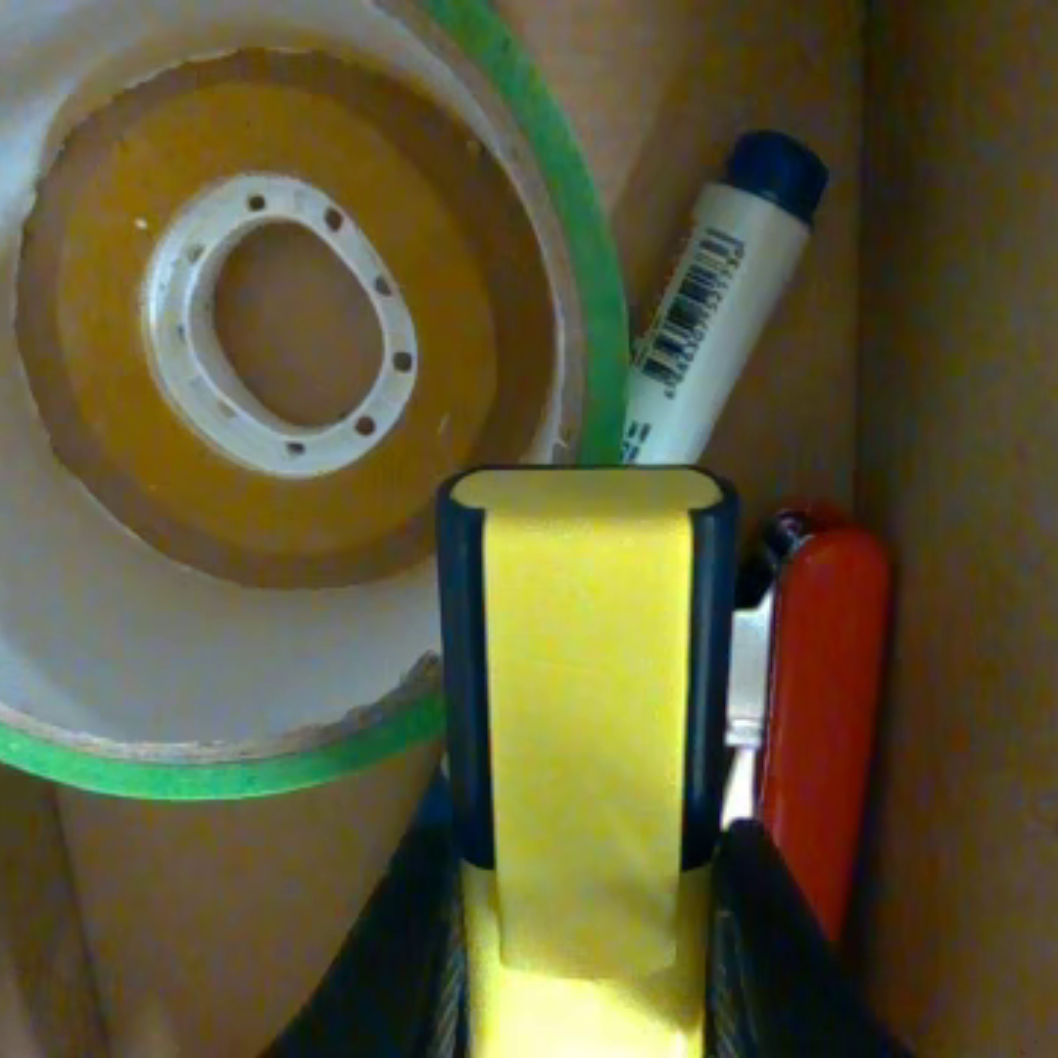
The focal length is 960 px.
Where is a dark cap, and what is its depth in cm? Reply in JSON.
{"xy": [774, 171], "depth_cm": 12.4}
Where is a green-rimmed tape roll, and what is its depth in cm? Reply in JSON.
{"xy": [177, 759], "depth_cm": 10.0}
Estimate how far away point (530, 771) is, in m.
0.08
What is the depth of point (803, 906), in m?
0.07
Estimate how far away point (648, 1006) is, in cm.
8.5
